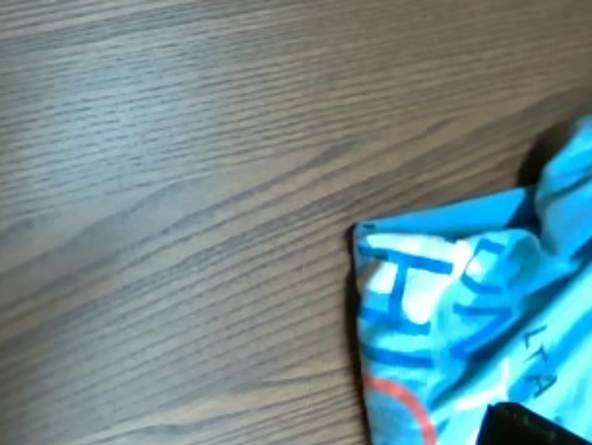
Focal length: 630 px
Q: the depth at pixel (328,78)?
A) 37.0 cm B) 26.3 cm
A: A
Q: Quick one: depth of pixel (447,49)?
A) 40.2 cm B) 75.3 cm
A: A
Q: Along the viewing direction, how far away is pixel (224,72)?
A) 34.4 cm B) 63.2 cm
A: A
Q: How far back from the lens is pixel (200,173)?
A) 56.7 cm B) 34.2 cm C) 20.6 cm D) 12.5 cm
A: B
Q: the depth at pixel (567,261)?
A) 102.7 cm B) 62.8 cm C) 168.1 cm D) 38.4 cm
A: D
Q: I'd like to know the distance between pixel (224,72) and pixel (328,78).
A) 8.9 cm B) 6.3 cm
A: B
